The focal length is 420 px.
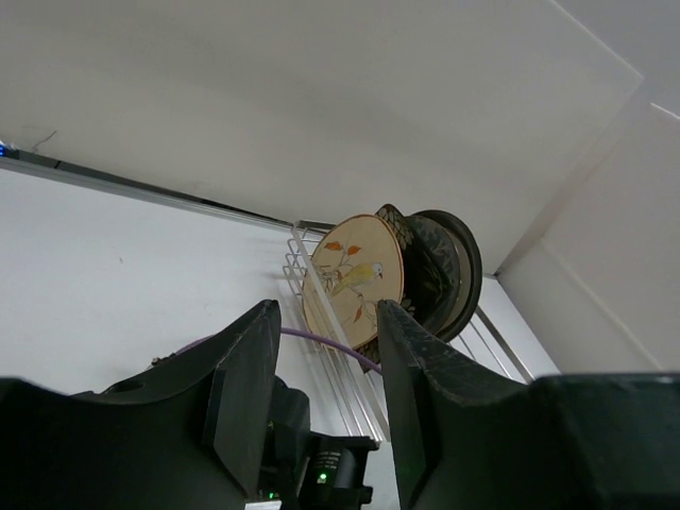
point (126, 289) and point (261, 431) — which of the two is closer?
point (261, 431)

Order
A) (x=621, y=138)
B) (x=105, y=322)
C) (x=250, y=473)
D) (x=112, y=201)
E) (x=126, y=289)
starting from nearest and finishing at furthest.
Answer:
1. (x=250, y=473)
2. (x=105, y=322)
3. (x=126, y=289)
4. (x=112, y=201)
5. (x=621, y=138)

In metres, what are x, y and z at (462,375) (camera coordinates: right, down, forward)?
(0.023, 0.022, 0.079)

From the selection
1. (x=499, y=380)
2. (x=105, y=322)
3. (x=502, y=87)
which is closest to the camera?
(x=499, y=380)

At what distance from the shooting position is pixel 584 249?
3.090ft

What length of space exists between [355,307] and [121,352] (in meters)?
0.30

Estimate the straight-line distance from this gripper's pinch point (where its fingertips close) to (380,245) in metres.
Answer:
0.43

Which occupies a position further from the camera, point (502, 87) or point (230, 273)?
point (502, 87)

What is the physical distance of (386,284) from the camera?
0.56 metres

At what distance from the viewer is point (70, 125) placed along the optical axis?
627 millimetres

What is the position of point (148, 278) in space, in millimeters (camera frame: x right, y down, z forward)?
(-269, 25, 572)

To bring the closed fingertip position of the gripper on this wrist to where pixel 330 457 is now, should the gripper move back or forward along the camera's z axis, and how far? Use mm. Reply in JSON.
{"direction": "forward", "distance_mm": 215}

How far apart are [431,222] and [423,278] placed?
80mm

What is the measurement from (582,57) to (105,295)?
89.5cm

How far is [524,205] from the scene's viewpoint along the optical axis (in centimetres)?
99.8

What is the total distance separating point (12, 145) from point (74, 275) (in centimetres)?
27.2

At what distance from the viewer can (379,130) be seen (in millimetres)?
765

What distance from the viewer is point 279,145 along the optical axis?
2.412 ft

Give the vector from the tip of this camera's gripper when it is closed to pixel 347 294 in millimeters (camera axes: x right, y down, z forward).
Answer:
(13, 32, 452)

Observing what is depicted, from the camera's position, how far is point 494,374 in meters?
0.08

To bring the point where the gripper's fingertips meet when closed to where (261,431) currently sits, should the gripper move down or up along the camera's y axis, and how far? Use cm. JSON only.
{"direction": "down", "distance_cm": 3.3}

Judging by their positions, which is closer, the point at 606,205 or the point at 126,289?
the point at 126,289

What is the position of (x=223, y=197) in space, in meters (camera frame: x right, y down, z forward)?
(-0.224, -0.120, 0.778)

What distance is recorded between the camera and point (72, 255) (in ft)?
1.78

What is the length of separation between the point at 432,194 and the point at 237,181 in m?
0.41

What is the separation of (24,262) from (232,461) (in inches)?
21.89

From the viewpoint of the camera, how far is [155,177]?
0.72 meters
